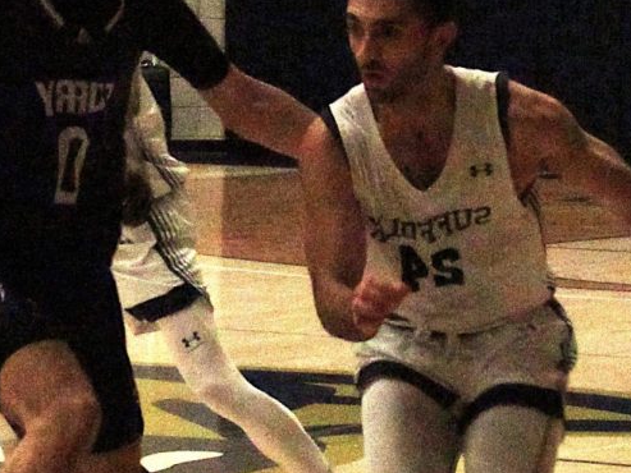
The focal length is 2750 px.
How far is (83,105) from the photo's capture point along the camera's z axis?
4841 mm

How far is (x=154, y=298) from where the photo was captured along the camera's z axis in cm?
645

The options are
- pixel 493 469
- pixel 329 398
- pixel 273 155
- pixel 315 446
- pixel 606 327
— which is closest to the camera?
pixel 493 469

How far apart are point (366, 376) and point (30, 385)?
23.3 inches

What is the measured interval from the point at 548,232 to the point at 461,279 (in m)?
10.1

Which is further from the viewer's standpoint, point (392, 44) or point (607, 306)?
point (607, 306)

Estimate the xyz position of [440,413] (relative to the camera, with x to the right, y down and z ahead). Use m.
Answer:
(0.22, 0.31, 4.76)

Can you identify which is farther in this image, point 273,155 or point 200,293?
point 273,155

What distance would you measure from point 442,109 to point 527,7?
15107 mm

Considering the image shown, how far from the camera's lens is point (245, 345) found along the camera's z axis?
10.1 metres

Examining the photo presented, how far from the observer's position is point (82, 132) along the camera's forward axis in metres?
4.84

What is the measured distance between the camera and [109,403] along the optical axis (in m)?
4.83

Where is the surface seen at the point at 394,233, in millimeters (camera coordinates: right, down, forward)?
(138, -6, 4795)

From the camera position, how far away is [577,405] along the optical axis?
8727 mm

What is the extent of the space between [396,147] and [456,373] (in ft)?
1.33

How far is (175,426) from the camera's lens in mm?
8184

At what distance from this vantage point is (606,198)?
4.72m

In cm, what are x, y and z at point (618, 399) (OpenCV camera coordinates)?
(97, 52, 889)

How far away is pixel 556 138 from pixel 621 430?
11.9ft

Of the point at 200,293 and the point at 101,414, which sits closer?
the point at 101,414

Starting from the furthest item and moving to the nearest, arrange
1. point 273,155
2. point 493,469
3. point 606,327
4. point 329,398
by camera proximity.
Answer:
point 273,155 → point 606,327 → point 329,398 → point 493,469

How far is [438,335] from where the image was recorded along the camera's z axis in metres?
4.80

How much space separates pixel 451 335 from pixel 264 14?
16034 mm
